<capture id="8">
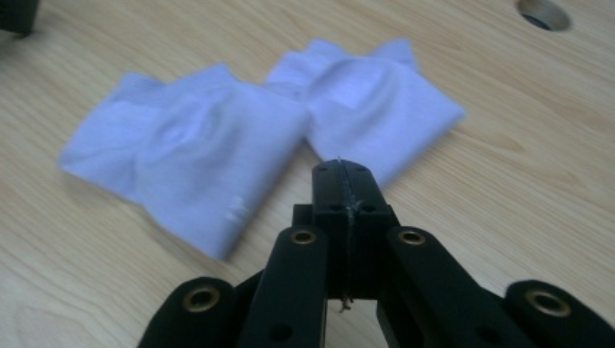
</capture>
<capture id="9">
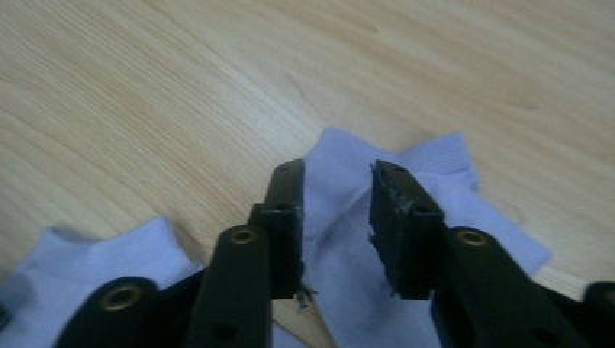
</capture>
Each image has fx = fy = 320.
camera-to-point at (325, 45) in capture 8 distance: 0.209 m
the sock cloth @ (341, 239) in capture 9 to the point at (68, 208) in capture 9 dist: 0.133 m
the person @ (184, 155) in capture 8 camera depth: 0.156 m
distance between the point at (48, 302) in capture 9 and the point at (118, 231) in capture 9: 0.037 m
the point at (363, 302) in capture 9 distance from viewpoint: 0.115 m
